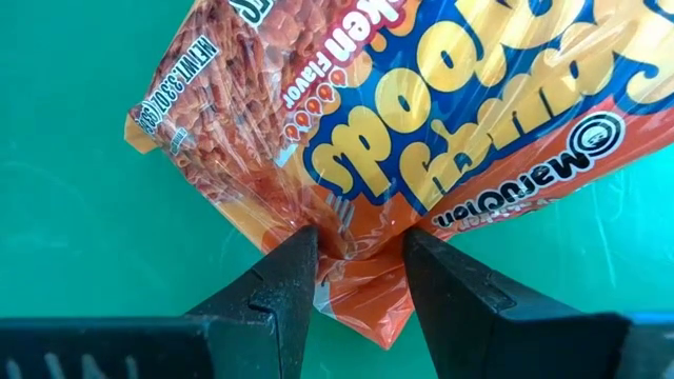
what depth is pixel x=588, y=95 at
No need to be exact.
approximately 3 inches
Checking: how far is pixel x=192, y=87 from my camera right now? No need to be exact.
approximately 4 inches
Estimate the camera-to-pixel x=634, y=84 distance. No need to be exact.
approximately 3 inches
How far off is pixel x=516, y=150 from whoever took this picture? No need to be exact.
approximately 3 inches
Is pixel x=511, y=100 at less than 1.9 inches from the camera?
no
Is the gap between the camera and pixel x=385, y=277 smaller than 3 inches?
no
